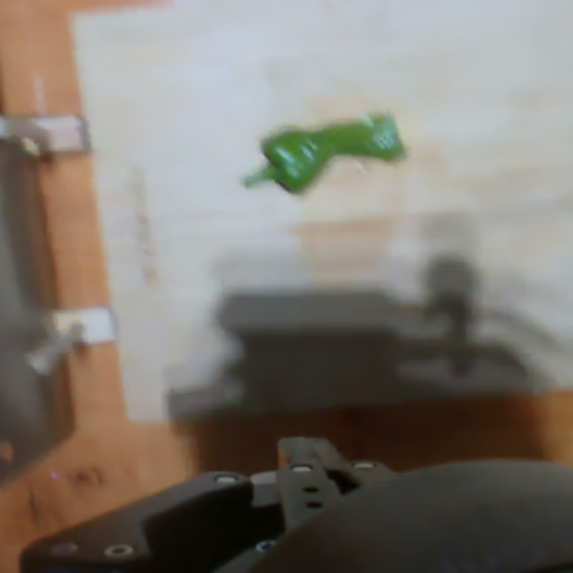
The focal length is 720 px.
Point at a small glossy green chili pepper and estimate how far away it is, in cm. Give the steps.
Position in the image: (298, 150)
Endpoints: (244, 178), (396, 126)
Apparent size = sqrt((396 - 244)**2 + (178 - 126)**2) = 161 px
Real size ~ 9.0 cm
Depth = focal length * real size / apparent size = 720 * 9.0 / 161 = 40.2 cm
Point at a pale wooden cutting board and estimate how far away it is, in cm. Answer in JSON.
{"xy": [518, 81], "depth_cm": 40.9}
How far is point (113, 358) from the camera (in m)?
0.463
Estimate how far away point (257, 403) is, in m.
0.452
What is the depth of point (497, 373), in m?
0.438
